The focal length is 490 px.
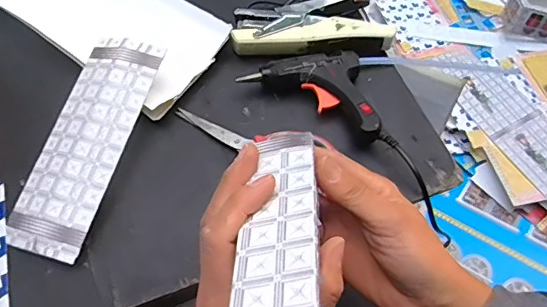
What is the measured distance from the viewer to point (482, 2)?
3.973 feet

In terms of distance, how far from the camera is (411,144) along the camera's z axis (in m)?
0.47

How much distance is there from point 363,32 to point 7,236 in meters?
0.39

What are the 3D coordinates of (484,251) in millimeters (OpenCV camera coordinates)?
(390, 181, 899)

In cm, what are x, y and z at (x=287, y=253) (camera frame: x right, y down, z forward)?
(0.7, 4.8, 23.5)

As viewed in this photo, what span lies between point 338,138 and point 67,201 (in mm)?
251

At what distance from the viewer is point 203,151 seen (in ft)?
1.51

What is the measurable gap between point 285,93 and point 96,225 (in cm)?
21.6

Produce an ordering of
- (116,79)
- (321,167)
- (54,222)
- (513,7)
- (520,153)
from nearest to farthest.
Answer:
(321,167) → (54,222) → (116,79) → (520,153) → (513,7)

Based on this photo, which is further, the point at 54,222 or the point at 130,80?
the point at 130,80

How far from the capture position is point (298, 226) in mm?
246

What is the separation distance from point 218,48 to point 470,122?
686 mm

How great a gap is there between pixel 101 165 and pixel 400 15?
0.95m

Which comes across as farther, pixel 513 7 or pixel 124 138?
pixel 513 7

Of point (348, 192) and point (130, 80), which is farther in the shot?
point (130, 80)

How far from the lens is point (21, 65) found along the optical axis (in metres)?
0.50

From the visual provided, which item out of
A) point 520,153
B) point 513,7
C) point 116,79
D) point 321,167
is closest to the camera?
point 321,167

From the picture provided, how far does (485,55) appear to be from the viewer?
110.7 cm

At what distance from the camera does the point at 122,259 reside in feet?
1.36

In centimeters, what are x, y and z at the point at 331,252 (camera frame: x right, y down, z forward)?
(3.3, 5.6, 27.5)

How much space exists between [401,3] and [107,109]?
93.2cm

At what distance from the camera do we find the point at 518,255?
2.914ft

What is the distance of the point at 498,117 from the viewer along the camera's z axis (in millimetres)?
1006
